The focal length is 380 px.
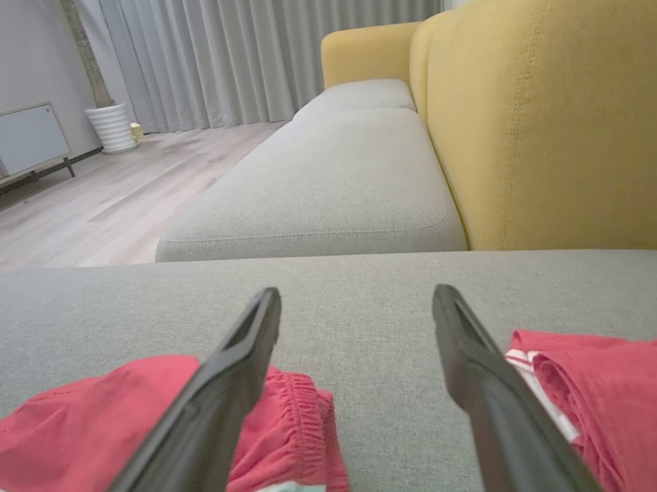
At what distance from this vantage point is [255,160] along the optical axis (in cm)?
98.8

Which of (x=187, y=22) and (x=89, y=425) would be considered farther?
(x=187, y=22)

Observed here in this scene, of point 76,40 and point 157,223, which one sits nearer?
point 157,223

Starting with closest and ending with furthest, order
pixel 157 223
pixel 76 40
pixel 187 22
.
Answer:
pixel 157 223 → pixel 76 40 → pixel 187 22

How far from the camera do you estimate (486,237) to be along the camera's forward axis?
0.579 metres

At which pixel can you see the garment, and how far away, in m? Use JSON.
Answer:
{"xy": [90, 429], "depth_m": 0.220}

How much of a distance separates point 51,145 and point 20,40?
865 millimetres

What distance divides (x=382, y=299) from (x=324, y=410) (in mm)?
174

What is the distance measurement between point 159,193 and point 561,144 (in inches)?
80.91

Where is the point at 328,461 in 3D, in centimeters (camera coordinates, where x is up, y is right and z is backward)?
(-10.9, 0.0, -18.3)

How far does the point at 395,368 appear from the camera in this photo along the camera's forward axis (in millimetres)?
277

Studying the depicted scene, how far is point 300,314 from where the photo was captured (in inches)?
13.94

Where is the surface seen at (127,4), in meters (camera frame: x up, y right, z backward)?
(2.155, -1.793, -3.516)

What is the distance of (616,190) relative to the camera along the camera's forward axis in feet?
1.517

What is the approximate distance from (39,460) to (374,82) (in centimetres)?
260.4

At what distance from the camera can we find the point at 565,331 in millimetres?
289

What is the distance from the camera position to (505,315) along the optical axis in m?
0.315

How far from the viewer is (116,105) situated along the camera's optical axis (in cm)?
321.8
